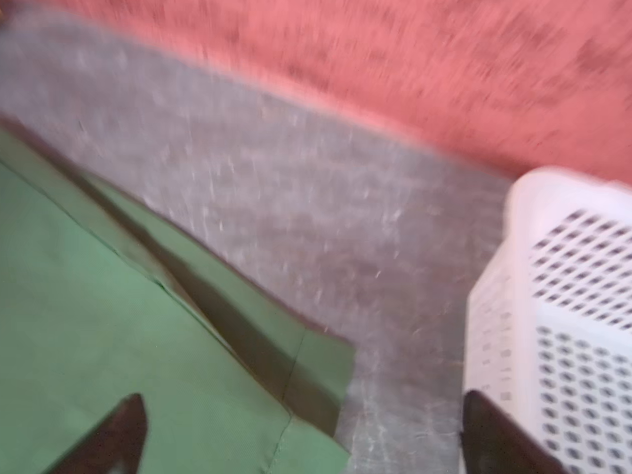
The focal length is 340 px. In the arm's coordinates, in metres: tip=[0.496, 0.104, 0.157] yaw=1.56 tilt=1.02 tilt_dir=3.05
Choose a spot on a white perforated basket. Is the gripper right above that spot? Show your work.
White perforated basket: at (603, 295)
Going straight down, the gripper lands at: (266, 430)
Gap right in the image ≈ 0.243 m
Gap up in the image ≈ 0.080 m
Image right, in the arm's axes = (cos(yaw), sin(yaw)) = (cos(1.56), sin(1.56)) = (0.011, 1.000)
Image up, in the arm's axes = (-sin(yaw), cos(yaw)) = (-1.000, 0.011)
Move = gap right × image right + gap up × image up = 0.243 × (0.011, 1.000) + 0.080 × (-1.000, 0.011) = (-0.077, 0.244) m
New position = tip + move = (0.496, 0.104) + (-0.077, 0.244) = (0.419, 0.348) m
Length of the move = √((-0.077)² + 0.244²) = 0.256 m
Lined up (within 0.02 m)? 0.256 ≥ 0.02, so no
